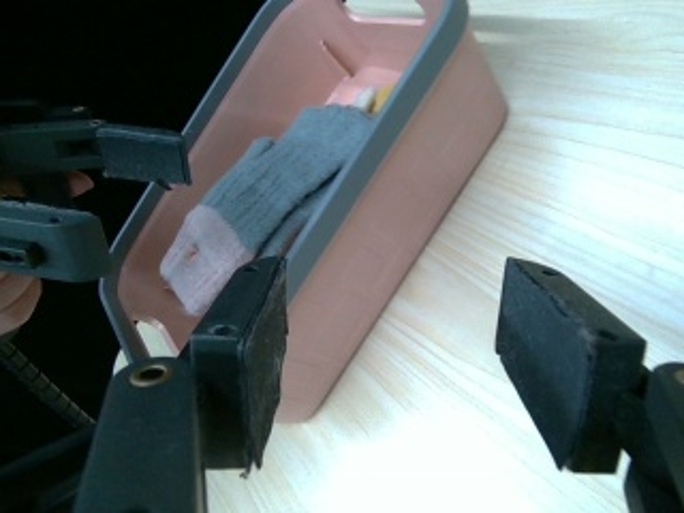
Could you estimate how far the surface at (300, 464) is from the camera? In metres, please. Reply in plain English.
The depth of the surface at (300, 464) is 0.277 m.

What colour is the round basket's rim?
The basket isn't round; it's oblong, with a grey rim.

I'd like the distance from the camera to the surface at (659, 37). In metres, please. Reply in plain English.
Seen from the camera, the surface at (659, 37) lies at a depth of 0.235 m.

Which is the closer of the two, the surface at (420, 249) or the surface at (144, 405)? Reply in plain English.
The nearer to the camera, of the surface at (420, 249) and the surface at (144, 405), is the surface at (144, 405).

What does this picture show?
A pink bin with a contrasting rim holds soft knitted fabric items on a light table, with dark gripper jaws in the foreground and another gripper reaching in from the left.

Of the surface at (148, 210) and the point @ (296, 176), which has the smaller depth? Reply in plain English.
Of the surface at (148, 210) and the point @ (296, 176), the shallower in depth is the point @ (296, 176).

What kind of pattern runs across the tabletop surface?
It has a pale, streaky wood-grain pattern.

